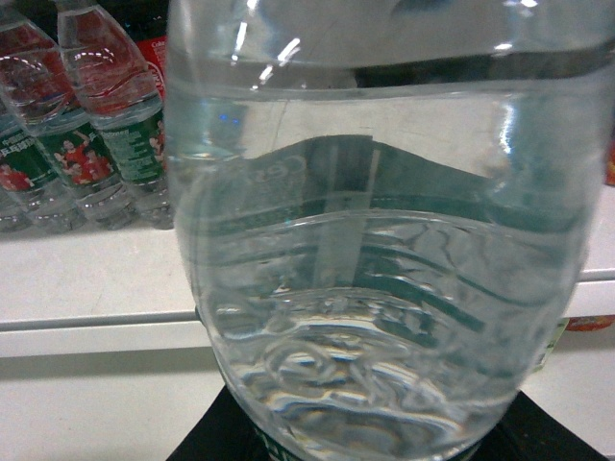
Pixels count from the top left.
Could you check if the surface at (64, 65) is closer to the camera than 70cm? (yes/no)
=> yes
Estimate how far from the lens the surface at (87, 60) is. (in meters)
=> 0.296m
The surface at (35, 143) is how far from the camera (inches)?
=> 14.0in
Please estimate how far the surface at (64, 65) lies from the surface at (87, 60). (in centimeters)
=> 2.5cm
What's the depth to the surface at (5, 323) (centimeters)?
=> 33.9cm
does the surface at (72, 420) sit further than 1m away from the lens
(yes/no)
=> no
